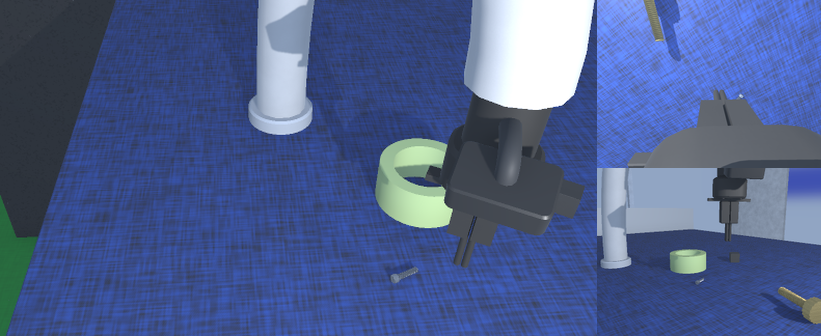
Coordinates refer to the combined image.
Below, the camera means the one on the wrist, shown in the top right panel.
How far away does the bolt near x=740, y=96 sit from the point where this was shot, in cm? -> Somewhere near 24.0cm.
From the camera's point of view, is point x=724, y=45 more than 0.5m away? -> no
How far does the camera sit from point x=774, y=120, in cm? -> Roughly 27.0cm.
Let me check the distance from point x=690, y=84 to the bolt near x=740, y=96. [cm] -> Close to 11.0cm.
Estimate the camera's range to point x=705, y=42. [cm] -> 21.3cm.
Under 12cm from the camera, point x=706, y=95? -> no
